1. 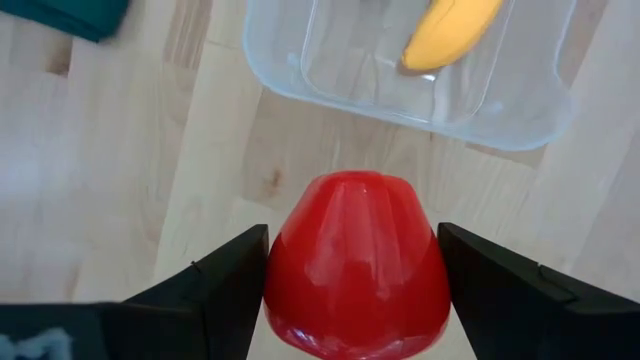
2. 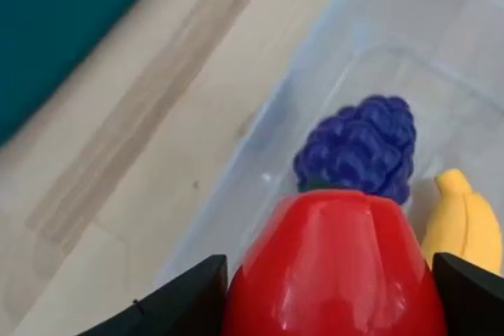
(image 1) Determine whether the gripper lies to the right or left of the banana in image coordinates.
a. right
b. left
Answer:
b
